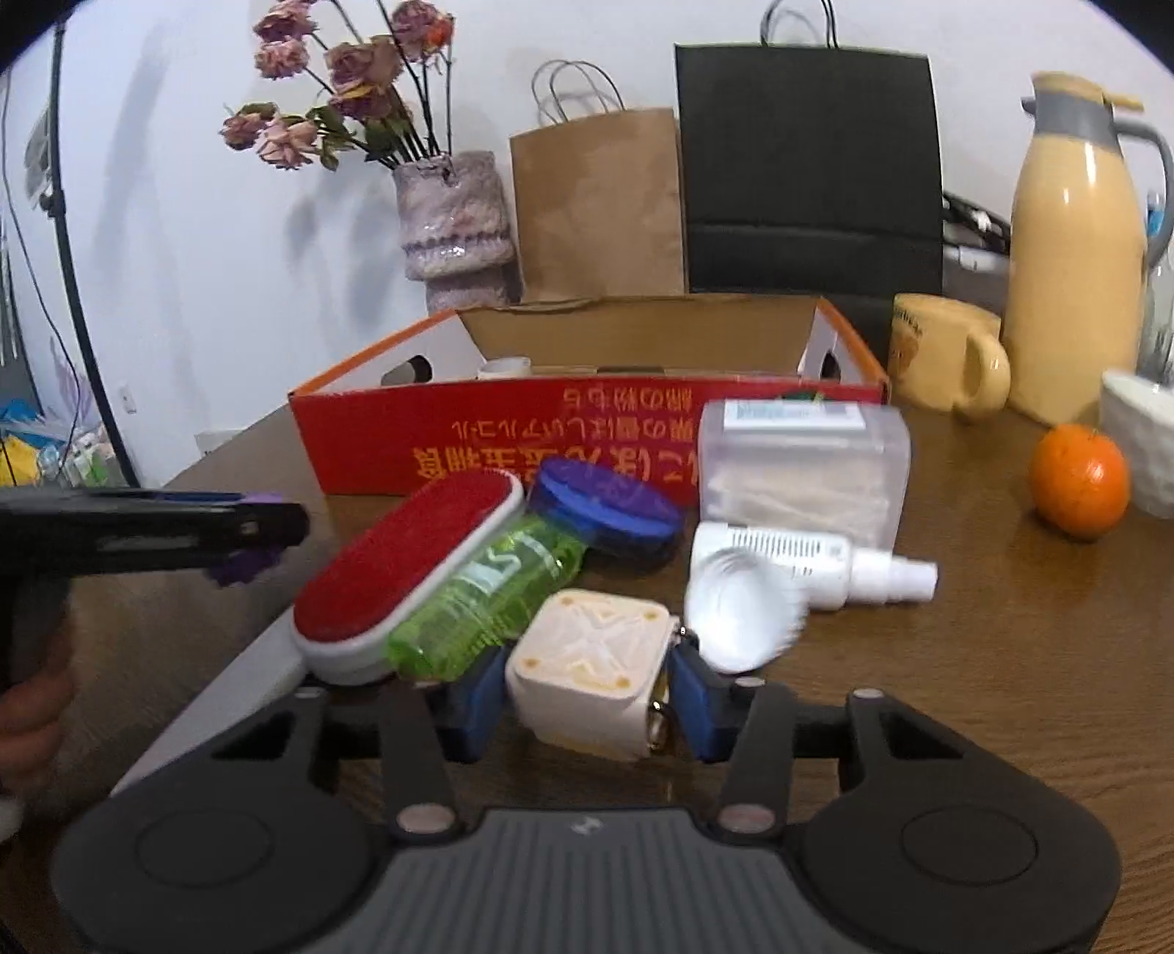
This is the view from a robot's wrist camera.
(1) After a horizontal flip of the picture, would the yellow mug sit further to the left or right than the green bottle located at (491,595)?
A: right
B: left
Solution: B: left
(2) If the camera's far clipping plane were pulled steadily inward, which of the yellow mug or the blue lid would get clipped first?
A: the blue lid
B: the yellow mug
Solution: B: the yellow mug
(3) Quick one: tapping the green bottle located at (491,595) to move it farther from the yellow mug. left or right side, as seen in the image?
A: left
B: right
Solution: B: right
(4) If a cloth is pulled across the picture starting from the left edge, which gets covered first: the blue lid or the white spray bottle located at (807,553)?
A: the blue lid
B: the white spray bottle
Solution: A: the blue lid
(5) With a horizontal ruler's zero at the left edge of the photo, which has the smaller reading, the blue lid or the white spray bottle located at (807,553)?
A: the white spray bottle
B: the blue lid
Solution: B: the blue lid
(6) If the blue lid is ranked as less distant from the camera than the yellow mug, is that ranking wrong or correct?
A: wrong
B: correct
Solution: B: correct
